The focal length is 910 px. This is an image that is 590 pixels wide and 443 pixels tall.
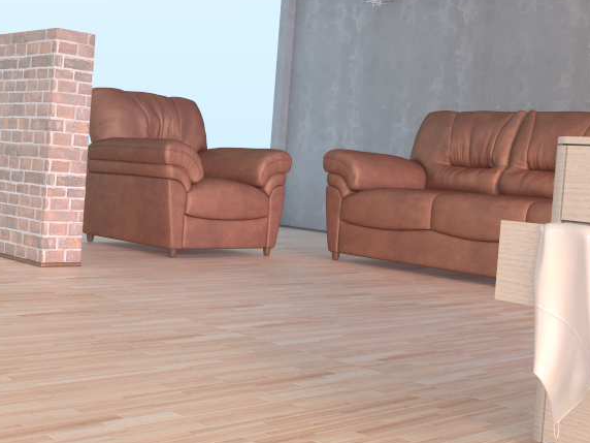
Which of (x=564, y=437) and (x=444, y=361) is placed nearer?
(x=564, y=437)

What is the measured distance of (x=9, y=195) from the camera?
423 cm

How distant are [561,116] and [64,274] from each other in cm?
298

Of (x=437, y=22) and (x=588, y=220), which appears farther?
(x=437, y=22)

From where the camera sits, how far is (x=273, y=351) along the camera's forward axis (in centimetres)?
257

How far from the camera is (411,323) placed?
326 cm

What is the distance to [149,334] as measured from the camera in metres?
2.67

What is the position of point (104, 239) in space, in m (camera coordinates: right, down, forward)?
(-1.18, 0.11, 5.62)

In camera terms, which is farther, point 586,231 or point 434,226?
point 434,226

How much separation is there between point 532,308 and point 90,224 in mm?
2610

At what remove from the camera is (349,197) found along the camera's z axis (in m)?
5.28

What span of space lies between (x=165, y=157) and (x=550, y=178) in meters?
2.10

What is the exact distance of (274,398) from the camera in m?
2.05

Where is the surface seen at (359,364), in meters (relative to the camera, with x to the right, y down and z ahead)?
(0.17, 0.38, 2.50)

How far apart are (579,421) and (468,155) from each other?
3.94 meters

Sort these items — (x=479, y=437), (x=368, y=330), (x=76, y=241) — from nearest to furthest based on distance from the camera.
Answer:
(x=479, y=437) < (x=368, y=330) < (x=76, y=241)

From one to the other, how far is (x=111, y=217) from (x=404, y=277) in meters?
1.67

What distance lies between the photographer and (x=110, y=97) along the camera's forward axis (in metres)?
5.30

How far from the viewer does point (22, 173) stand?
163 inches

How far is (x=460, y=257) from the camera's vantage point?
15.6 ft

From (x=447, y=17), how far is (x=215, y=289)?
397cm

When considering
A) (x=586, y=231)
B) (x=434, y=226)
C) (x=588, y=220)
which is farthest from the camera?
(x=434, y=226)

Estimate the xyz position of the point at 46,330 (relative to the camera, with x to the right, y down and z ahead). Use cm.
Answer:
(-71, 31, 260)
